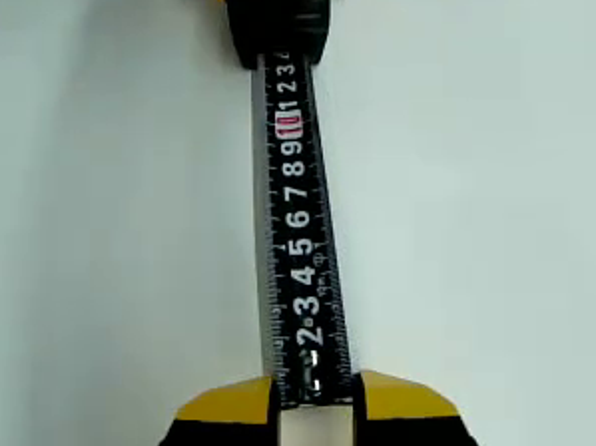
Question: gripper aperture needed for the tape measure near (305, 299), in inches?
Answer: The tape measure near (305, 299): about 1.0 in.

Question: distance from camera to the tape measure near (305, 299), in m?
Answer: Roughly 0.130 m.

